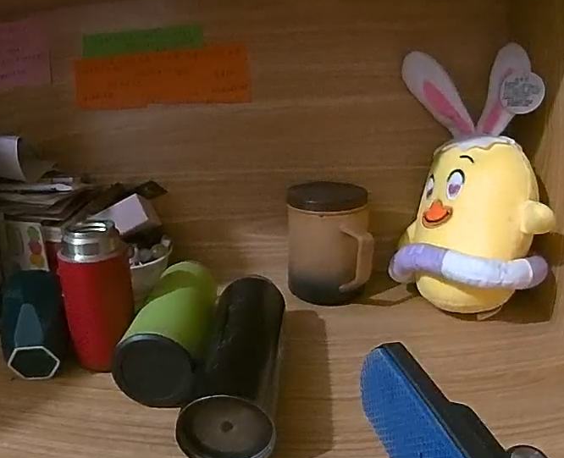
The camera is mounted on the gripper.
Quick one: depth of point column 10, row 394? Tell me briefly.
The distance between the lens and point column 10, row 394 is 39.0 cm.

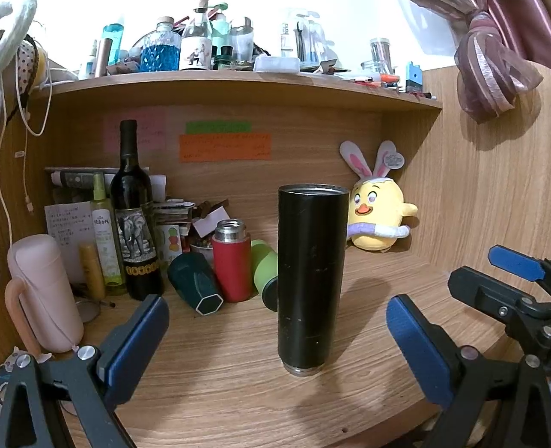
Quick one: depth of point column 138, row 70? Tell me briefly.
The distance between the lens and point column 138, row 70 is 31.7 cm.

